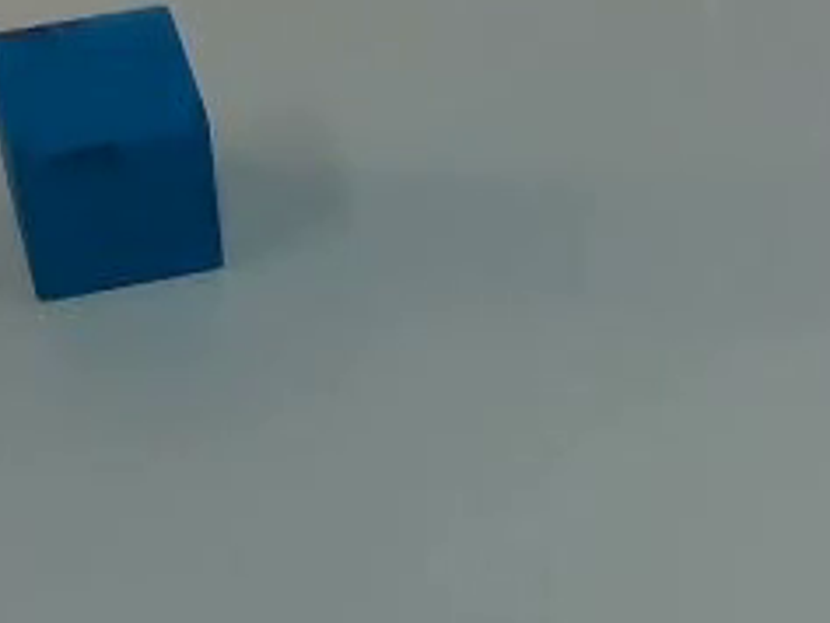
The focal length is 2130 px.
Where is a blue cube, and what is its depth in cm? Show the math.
Position in the image: (96, 99)
Edge pixels: (81, 20), (132, 281)
Size in pixels = √((132 − 81)² + (281 − 20)²) = 266 px
Actual size ≈ 6.7 cm
Depth = focal length × actual size ÷ size in pixels = 2130 × 6.7 ÷ 266 = 53.7 cm
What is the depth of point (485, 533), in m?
0.507
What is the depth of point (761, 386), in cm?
53.8
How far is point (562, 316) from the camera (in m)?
0.555
